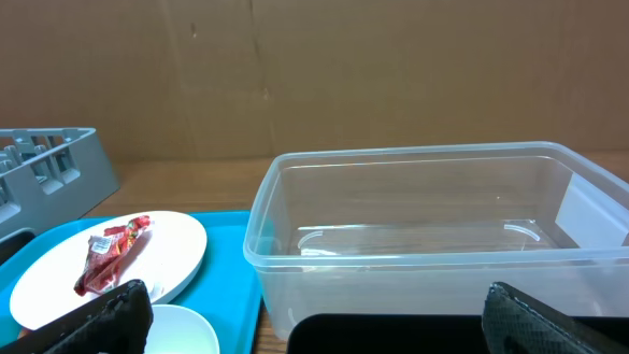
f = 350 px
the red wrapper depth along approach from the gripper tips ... 9.9 inches
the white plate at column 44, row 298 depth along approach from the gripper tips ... 7.3 inches
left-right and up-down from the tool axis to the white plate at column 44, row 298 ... 10.6 inches to the left and 7.3 inches down
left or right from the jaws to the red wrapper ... Left
